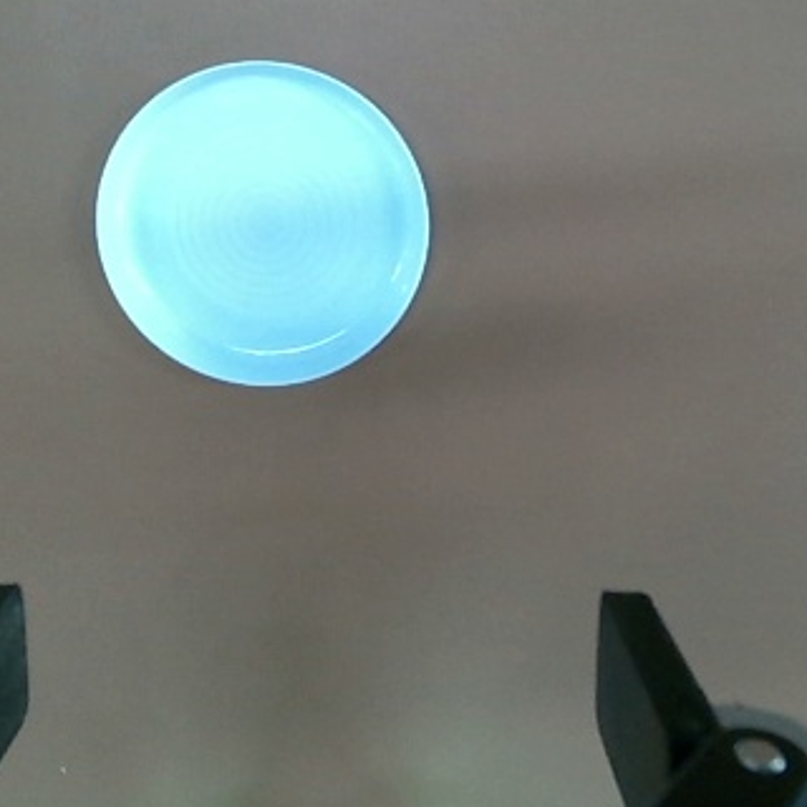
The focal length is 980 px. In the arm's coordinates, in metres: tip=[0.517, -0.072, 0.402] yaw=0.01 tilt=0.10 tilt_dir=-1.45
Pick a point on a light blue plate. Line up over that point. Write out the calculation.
Light blue plate: pixel (263, 223)
Spot straight below the gripper: (352, 215)
Error right in the image ≈ -0.050 m
Error up in the image ≈ -0.003 m
Image right, in the arm's axes = (cos(yaw), sin(yaw)) = (cos(0.01), sin(0.01)) = (1.000, 0.010)
Image up, in the arm's axes = (-sin(yaw), cos(yaw)) = (-0.010, 1.000)
Move = error right · image right + error up · image up = -0.050 · (1.000, 0.010) + (-0.003) · (-0.010, 1.000) = (-0.050, -0.004) m
Target = tip + move = (0.517, -0.072) + (-0.050, -0.004) = (0.467, -0.076) m
Length of the move = √((-0.050)² + (-0.004)²) = 0.050 m
Lined up before the move (within 0.02 m)? 0.050 ≥ 0.02, so no
